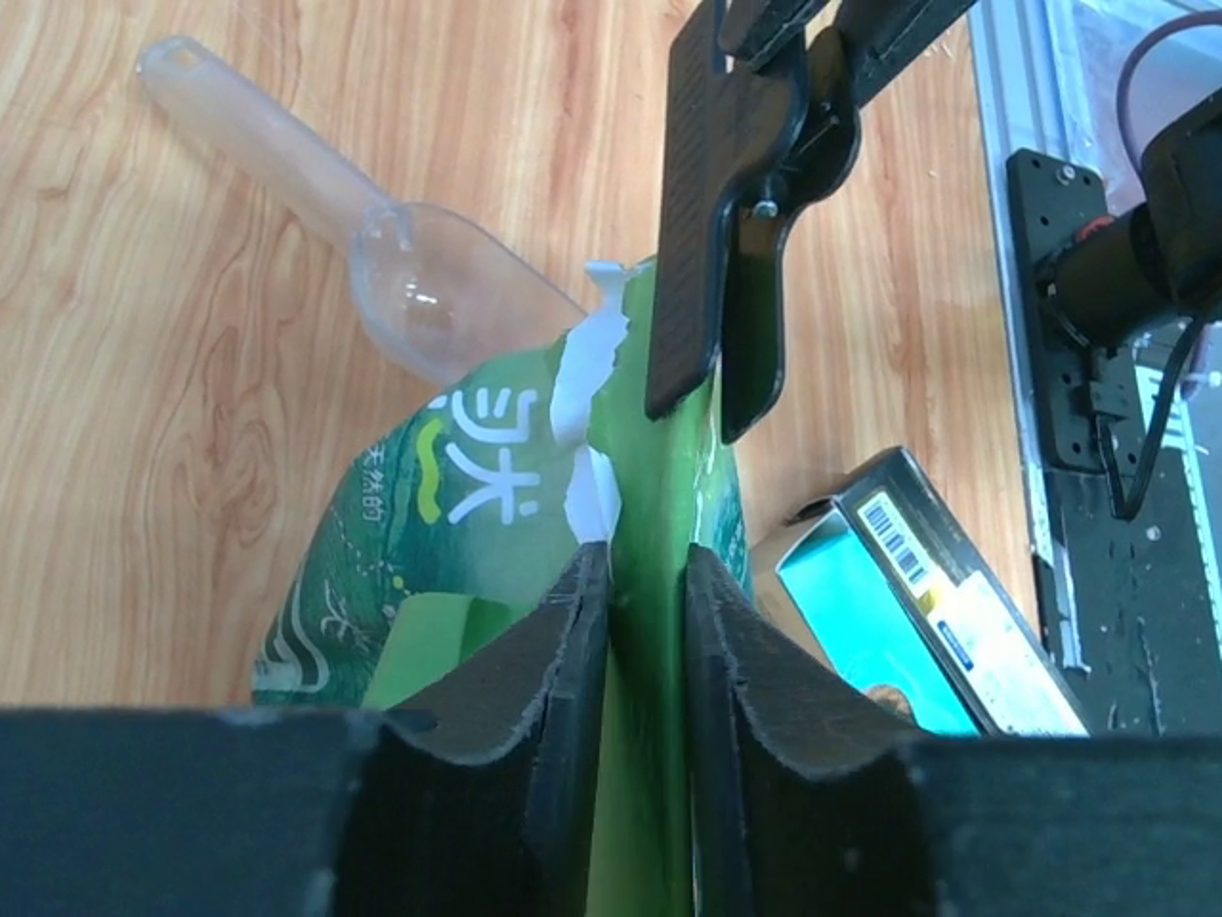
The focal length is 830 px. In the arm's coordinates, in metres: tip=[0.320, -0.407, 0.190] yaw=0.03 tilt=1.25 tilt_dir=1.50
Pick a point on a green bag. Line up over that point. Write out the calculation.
Green bag: pixel (533, 463)
Going straight down, the gripper lands at: (644, 563)
Error right in the picture ≈ -0.016 m
Error up in the picture ≈ 0.026 m
Picture right, in the arm's axes = (cos(yaw), sin(yaw)) = (cos(0.03), sin(0.03)) = (1.000, 0.030)
Picture up, in the arm's axes = (-sin(yaw), cos(yaw)) = (-0.030, 1.000)
Move = error right × picture right + error up × picture up = -0.016 × (1.000, 0.030) + 0.026 × (-0.030, 1.000) = (-0.017, 0.026) m
Target = tip + move = (0.320, -0.407) + (-0.017, 0.026) = (0.303, -0.381) m
Length of the move = √((-0.017)² + 0.026²) = 0.031 m
Lined up before moving (within 0.02 m)? 0.031 ≥ 0.02, so no
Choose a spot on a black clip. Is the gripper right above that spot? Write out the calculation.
Black clip: pixel (764, 128)
Going straight down, the gripper lands at: (644, 563)
Error right in the picture ≈ 0.007 m
Error up in the picture ≈ 0.065 m
Picture right, in the arm's axes = (cos(yaw), sin(yaw)) = (cos(0.03), sin(0.03)) = (1.000, 0.030)
Picture up, in the arm's axes = (-sin(yaw), cos(yaw)) = (-0.030, 1.000)
Move = error right × picture right + error up × picture up = 0.007 × (1.000, 0.030) + 0.065 × (-0.030, 1.000) = (0.005, 0.065) m
Target = tip + move = (0.320, -0.407) + (0.005, 0.065) = (0.325, -0.342) m
Length of the move = √(0.005² + 0.065²) = 0.065 m
Lined up (within 0.02 m)? 0.065 ≥ 0.02, so no
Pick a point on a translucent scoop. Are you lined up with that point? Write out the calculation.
Translucent scoop: pixel (455, 300)
Going straight down, the gripper lands at: (644, 563)
Error right in the picture ≈ -0.031 m
Error up in the picture ≈ 0.139 m
Picture right, in the arm's axes = (cos(yaw), sin(yaw)) = (cos(0.03), sin(0.03)) = (1.000, 0.030)
Picture up, in the arm's axes = (-sin(yaw), cos(yaw)) = (-0.030, 1.000)
Move = error right × picture right + error up × picture up = -0.031 × (1.000, 0.030) + 0.139 × (-0.030, 1.000) = (-0.035, 0.138) m
Target = tip + move = (0.320, -0.407) + (-0.035, 0.138) = (0.285, -0.269) m
Length of the move = √((-0.035)² + 0.138²) = 0.142 m
Lined up (within 0.02 m)? 0.142 ≥ 0.02, so no
